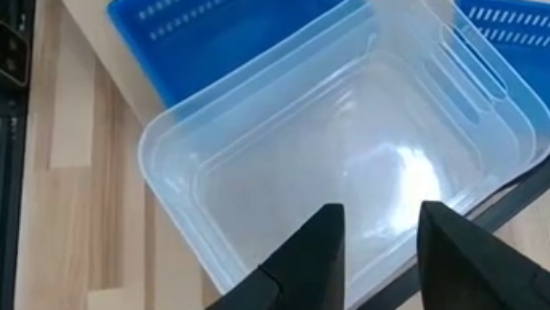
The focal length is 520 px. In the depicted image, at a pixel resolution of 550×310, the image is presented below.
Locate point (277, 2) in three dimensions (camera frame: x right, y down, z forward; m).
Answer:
(0.003, -0.125, 0.427)

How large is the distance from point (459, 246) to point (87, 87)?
1.452ft

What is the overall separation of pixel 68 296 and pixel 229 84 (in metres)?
0.23

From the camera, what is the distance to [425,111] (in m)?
0.39

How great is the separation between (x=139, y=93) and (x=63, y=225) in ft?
0.40

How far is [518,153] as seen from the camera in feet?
1.02

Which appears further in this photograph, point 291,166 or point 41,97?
point 41,97

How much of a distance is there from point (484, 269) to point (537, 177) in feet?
0.70

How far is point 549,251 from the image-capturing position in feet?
1.37

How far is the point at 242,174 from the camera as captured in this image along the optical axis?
1.259 feet

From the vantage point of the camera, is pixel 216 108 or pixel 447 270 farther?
pixel 216 108

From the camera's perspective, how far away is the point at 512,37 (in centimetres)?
45.4

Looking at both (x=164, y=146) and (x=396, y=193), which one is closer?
(x=164, y=146)

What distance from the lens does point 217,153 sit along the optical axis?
1.182 feet

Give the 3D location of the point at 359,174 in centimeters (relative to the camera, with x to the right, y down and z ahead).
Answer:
(6.5, 1.5, 39.7)

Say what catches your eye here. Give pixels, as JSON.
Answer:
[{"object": "clear translucent plastic basket", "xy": [335, 158]}]

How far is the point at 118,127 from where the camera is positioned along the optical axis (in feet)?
1.51

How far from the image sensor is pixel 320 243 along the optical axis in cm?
8.4
